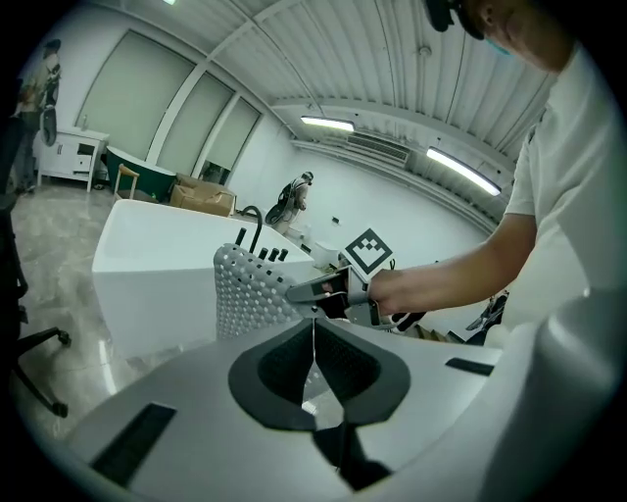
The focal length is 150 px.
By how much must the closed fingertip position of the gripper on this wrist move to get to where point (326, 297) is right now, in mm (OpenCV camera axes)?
(13, 23, 119)

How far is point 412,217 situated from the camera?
108.71 inches

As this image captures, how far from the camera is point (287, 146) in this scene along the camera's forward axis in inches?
147.78

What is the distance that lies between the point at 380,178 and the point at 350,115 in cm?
152.2

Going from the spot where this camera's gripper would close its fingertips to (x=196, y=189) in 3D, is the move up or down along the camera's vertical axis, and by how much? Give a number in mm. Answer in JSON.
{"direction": "up", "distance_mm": 968}

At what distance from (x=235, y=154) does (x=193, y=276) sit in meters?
3.64

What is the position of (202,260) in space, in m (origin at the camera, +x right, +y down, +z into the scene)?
(-0.506, 0.049, 0.583)

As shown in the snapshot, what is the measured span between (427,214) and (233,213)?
12.111ft

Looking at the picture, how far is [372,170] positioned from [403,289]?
143.03 inches

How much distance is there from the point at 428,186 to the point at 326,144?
8.446 feet

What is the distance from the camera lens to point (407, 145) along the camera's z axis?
197.8cm

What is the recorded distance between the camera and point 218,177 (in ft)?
9.71

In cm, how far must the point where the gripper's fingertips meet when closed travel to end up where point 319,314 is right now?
15.1

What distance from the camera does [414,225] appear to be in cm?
274.2

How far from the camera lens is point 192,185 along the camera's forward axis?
185.1 cm

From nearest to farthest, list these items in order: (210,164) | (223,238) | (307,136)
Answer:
(223,238) < (210,164) < (307,136)

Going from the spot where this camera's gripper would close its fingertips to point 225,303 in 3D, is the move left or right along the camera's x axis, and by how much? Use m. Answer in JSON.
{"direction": "left", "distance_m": 0.200}

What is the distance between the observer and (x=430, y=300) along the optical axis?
185 mm

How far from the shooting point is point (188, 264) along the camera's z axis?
0.51 m

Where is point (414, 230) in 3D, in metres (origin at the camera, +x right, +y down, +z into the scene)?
(2.122, -0.392, 2.744)

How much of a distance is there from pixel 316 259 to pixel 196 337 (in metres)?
2.49

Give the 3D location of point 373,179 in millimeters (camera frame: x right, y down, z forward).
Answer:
(1394, -1616, 3113)

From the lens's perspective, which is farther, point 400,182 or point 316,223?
point 316,223

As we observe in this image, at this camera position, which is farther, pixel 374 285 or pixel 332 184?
pixel 332 184

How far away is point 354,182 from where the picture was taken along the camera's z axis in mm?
3310

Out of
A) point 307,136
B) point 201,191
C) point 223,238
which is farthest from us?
point 307,136

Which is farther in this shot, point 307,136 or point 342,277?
point 307,136
